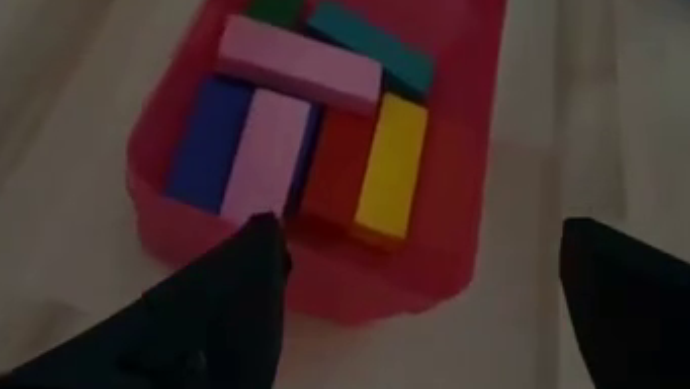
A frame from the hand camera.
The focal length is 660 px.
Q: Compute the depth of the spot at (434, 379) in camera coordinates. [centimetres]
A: 28.8
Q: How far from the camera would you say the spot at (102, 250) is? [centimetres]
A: 26.1
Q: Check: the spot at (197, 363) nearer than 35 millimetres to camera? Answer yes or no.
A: no
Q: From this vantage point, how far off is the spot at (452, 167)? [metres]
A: 0.286
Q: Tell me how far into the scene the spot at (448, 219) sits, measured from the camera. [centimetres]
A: 26.9
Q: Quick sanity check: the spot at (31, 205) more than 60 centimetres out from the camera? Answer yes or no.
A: no
